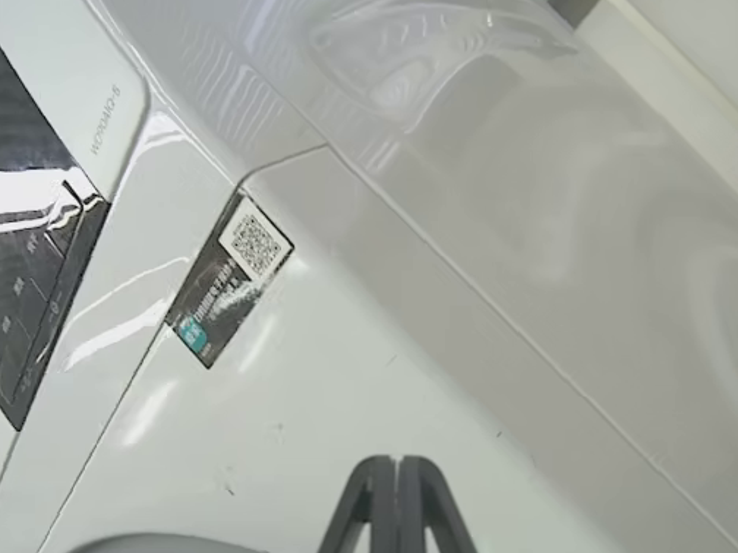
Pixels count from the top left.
How far apart are pixel (535, 204) and pixel (90, 126) in real space, point to point? [mm] -> 191
Compared with pixel (535, 204), is pixel (30, 108) closer to the camera? Reply YES or NO. -> YES.
From this vantage point, how far off is pixel (90, 126)? [mm] -> 253
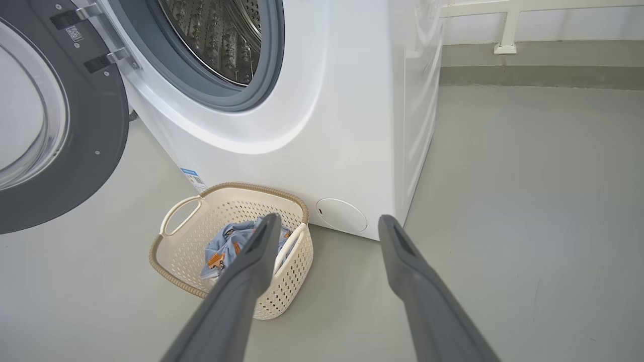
How far apart are pixel (459, 257) and pixel (74, 335) in real space, point to point? [mm] -> 796
From this vantage point, how far off is pixel (152, 325)? [mm] -> 482
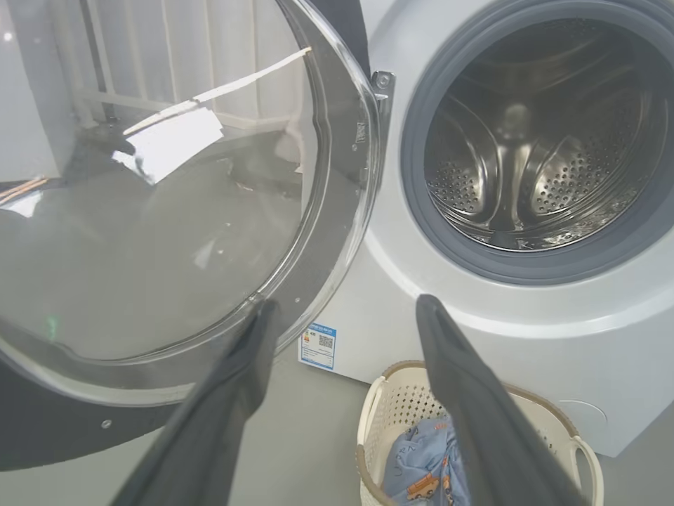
How far apart are pixel (620, 408) and pixel (651, 312) in real space, point to point? [mm] -> 180
From this vantage point, how far off is pixel (620, 408)? [mm] -> 483
